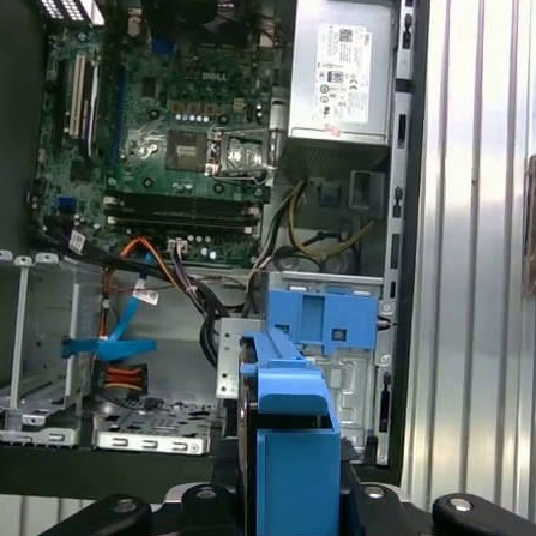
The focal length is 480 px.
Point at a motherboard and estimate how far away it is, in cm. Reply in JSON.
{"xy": [155, 150], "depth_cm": 50.5}
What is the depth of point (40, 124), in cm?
50.2
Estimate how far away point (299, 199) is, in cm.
51.7
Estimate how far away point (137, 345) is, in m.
0.355
